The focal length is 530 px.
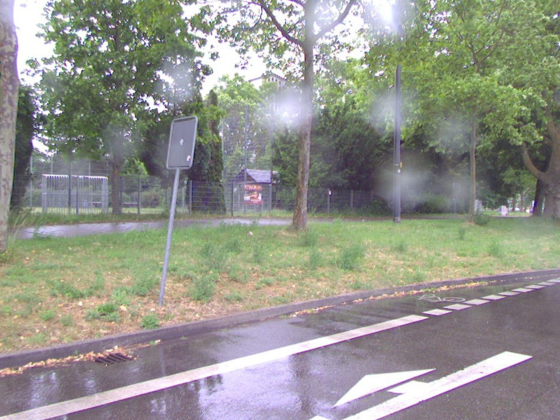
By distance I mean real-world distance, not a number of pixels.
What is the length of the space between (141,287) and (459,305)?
16.3 feet

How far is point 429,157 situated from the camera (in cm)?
3967

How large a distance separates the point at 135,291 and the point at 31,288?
1.35m

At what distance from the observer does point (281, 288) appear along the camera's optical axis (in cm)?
871

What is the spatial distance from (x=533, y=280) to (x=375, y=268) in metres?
4.75

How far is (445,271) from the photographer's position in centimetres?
1177

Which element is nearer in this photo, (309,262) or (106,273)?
(106,273)

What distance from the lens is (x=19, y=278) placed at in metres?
7.00

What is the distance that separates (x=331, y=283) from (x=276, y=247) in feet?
8.43

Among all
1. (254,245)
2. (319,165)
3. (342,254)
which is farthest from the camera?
(319,165)

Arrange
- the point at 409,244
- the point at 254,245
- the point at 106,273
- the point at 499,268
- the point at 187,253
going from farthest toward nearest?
the point at 409,244 > the point at 499,268 > the point at 254,245 > the point at 187,253 > the point at 106,273

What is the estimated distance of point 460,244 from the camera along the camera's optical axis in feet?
49.9

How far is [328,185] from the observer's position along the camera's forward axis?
29.7 meters

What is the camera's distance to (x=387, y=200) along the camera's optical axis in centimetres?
3563

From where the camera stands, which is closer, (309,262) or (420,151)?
(309,262)

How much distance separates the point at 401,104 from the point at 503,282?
1080 centimetres

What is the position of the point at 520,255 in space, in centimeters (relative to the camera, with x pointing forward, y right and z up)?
(1454, 619, -115)

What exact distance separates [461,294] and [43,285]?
7024 mm

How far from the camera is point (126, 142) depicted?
21.5 m

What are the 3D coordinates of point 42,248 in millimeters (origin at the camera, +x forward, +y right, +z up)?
(9071, -4252, -672)

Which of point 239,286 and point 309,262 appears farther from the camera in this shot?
point 309,262

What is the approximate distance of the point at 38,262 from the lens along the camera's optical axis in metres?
8.00

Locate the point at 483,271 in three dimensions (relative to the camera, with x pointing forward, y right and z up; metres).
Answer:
(12.22, 4.44, -1.30)
